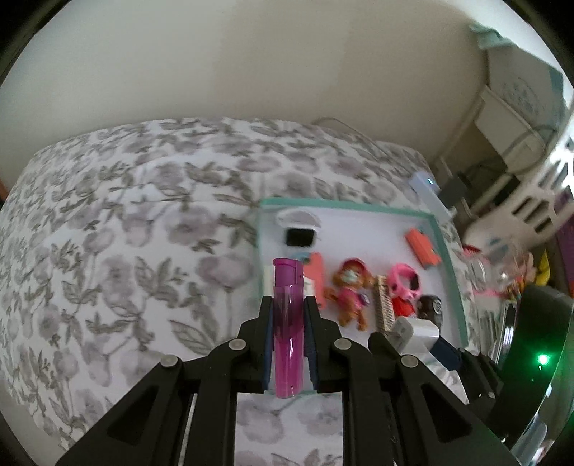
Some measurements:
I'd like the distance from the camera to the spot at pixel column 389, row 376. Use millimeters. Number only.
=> 61
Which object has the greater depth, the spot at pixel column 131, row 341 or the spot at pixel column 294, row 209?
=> spot at pixel column 294, row 209
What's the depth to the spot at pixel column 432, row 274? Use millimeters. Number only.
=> 293
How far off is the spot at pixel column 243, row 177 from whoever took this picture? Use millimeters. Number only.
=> 320
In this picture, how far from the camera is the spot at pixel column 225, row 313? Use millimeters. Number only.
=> 233
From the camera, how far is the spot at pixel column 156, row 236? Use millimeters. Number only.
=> 262
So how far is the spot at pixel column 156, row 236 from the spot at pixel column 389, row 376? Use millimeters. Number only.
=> 298
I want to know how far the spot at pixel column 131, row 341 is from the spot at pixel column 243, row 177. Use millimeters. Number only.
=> 277
